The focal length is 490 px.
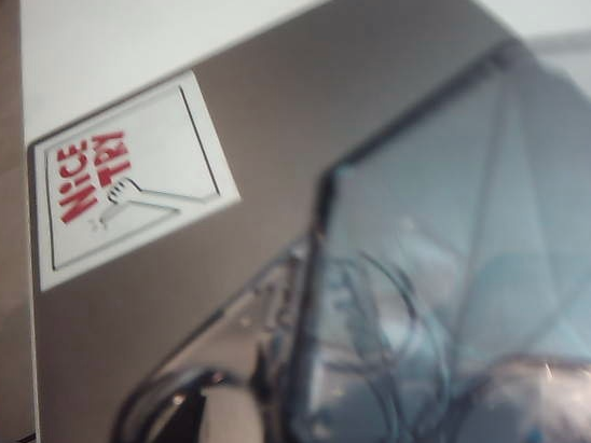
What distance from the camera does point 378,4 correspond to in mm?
239

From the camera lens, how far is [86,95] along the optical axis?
0.921 ft

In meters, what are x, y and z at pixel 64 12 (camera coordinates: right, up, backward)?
(-0.160, 0.145, -0.337)

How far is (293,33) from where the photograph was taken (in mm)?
246

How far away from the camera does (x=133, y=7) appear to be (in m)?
0.316

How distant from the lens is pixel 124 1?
1.057 ft

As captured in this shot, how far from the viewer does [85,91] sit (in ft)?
0.931

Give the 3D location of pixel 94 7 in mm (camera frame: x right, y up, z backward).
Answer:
(-136, 145, -330)

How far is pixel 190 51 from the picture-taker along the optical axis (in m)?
0.277

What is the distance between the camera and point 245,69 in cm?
24.1

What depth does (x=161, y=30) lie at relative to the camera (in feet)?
0.965

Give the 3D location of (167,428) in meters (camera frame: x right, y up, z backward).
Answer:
(-0.040, -0.065, -0.154)
